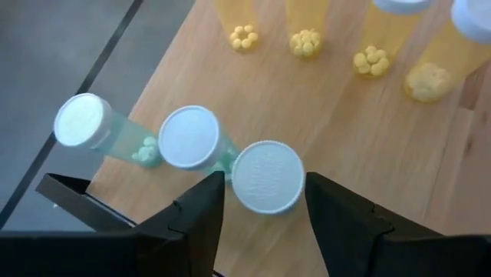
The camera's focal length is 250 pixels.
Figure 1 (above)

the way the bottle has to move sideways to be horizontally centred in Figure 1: right.
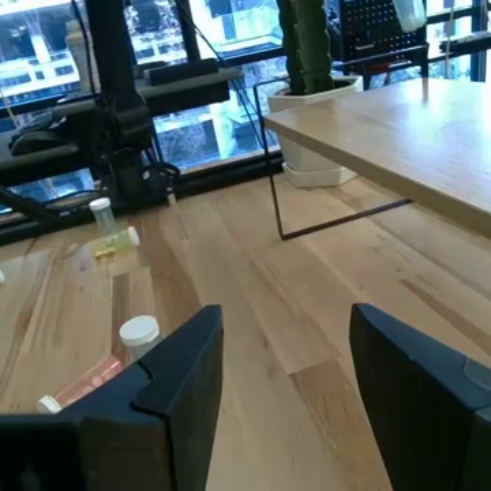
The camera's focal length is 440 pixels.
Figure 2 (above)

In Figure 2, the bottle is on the left.
